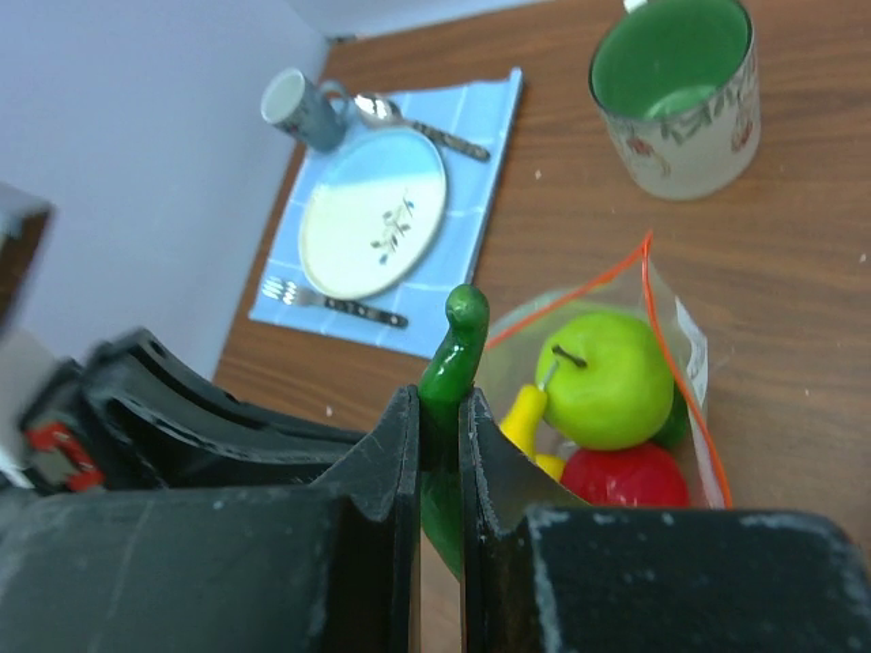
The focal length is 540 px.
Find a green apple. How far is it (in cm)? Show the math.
Position in the image: (609, 388)
Edges: (588, 313), (621, 447)
Size in the image = √((621 − 588)² + (447 − 313)²) = 138 px
Real size ≈ 7.6 cm
Depth = focal length × real size / size in the image = 540 × 7.6 / 138 = 29.7 cm
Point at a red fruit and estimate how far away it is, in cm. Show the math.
Position in the image: (633, 476)
Edges: (562, 474), (679, 474)
Size in the image = 679 − 562 = 117 px
Real size ≈ 6.6 cm
Depth = focal length × real size / size in the image = 540 × 6.6 / 117 = 30.5 cm
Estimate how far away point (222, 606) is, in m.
0.030
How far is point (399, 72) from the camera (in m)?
0.663
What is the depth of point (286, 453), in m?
0.180
